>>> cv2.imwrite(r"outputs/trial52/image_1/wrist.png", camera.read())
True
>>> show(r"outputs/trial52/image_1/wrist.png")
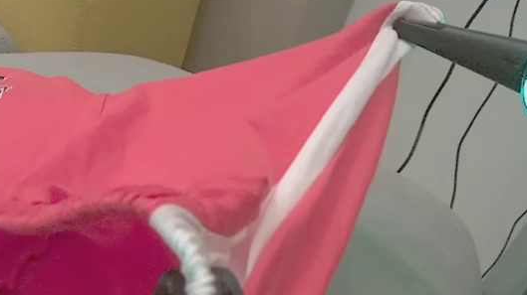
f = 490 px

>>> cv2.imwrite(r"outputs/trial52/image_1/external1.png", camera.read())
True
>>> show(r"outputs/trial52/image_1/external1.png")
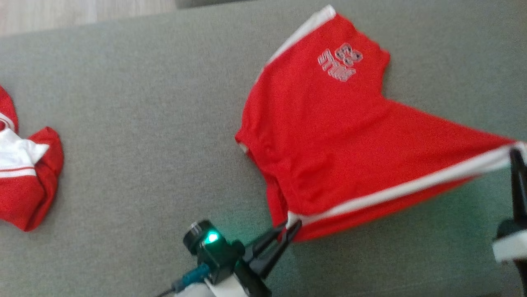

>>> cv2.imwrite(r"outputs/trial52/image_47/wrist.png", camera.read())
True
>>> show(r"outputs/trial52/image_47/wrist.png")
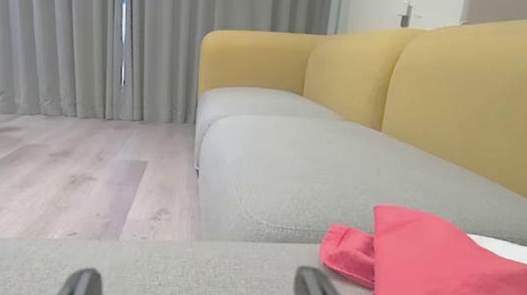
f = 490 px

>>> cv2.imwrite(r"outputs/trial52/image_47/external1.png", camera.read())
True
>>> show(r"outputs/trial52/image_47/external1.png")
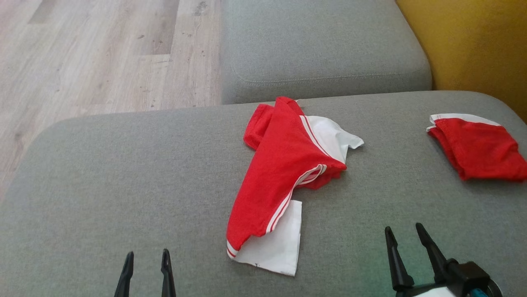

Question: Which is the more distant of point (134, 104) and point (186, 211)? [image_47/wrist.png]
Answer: point (134, 104)

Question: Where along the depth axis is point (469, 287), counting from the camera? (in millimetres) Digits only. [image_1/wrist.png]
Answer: 383

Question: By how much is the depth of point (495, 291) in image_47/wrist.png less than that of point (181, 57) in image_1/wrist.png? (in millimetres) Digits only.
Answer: 629

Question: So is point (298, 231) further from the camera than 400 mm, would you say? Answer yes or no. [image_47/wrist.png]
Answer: Yes

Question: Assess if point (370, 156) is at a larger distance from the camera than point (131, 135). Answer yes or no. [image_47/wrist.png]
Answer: No

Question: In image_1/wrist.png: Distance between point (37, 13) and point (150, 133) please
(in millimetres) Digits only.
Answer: 531

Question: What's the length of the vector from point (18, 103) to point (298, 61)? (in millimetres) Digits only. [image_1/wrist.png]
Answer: 171

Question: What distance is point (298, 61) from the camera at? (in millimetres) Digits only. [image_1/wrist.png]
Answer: 314

